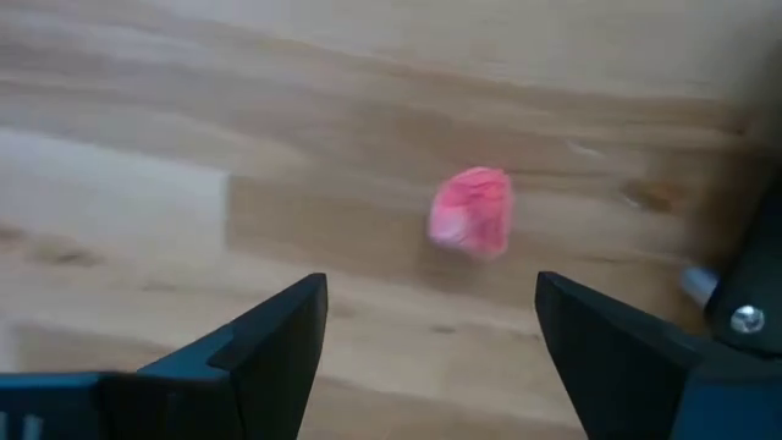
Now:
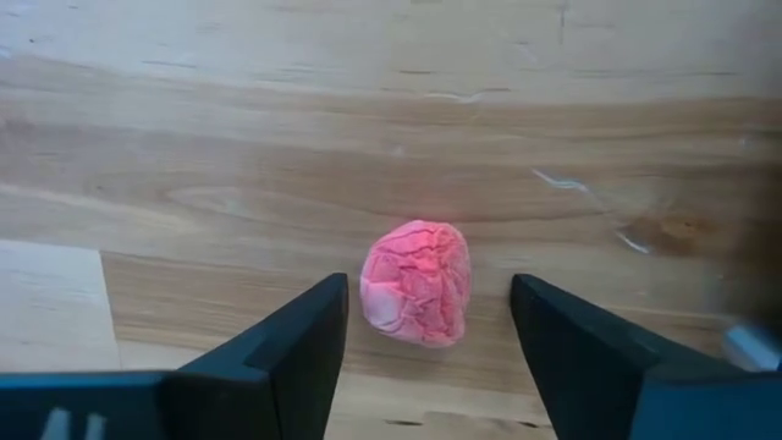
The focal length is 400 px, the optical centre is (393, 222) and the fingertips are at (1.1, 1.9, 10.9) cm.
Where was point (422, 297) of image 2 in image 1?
[484, 217]
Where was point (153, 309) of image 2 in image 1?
[264, 223]
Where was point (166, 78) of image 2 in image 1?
[305, 44]
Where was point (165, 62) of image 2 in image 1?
[306, 32]
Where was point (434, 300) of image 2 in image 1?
[492, 220]
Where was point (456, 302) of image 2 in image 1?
[505, 222]
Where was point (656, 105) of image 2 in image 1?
[655, 101]
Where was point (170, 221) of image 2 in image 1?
[289, 154]
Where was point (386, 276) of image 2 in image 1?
[459, 202]
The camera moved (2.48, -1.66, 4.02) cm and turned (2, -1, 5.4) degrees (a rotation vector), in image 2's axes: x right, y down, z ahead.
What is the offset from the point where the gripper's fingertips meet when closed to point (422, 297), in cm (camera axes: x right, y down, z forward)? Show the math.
In image 1: (484, 217)
Lens distortion: small
Corrected for the turn = (484, 217) rotated by (-2, 1, -5.4) degrees = (491, 222)
Parallax in y = 222 - 297 = -75 px
Pixels from centre = 222 - 222 = 0 px
Depth = (focal length * move down - pixels from centre * move ahead) / parallax = (400 * (-1.66) - 0 * 4.02) / (-75) = (-664 - 0) / (-75) = -664 / (-75) = 8.9 cm
Right of the camera = (x - centre x) * depth / focal length = (422 - 393) * 8.9 / 400 = 0.6 cm
Down from the camera = (y - centre y) * depth / focal length = (297 - 222) * 8.9 / 400 = 1.7 cm
Offset = (right, down, depth) - fingertips = (0.6, 1.7, 8.9) - (1.1, 1.9, 10.9) = (-0.5, -0.2, -2.0) cm
Would the fingertips close on that exact spot? yes
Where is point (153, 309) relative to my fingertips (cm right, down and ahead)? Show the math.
In image 1: (264, 223)
Lens distortion: small
Corrected for the turn = (264, 223) rotated by (-2, 1, -5.4) degrees = (273, 249)
Parallax in x = 273 - 153 = 120 px
Pixels from centre = 273 - 393 = -120 px
Depth = (focal length * move right - pixels from centre * move ahead) / parallax = (400 * 2.48 - (-120) * 4.02) / 120 = (992 - (-482.4)) / 120 = 1474.4 / 120 = 12.3 cm
Right of the camera = (x - centre x) * depth / focal length = (153 - 393) * 12.3 / 400 = -7.4 cm
Down from the camera = (y - centre y) * depth / focal length = (309 - 222) * 12.3 / 400 = 2.7 cm
Offset = (right, down, depth) - fingertips = (-7.4, 2.7, 12.3) - (1.1, 1.9, 10.9) = (-8.5, 0.8, 1.4) cm
Would the fingertips close on that exact spot? no
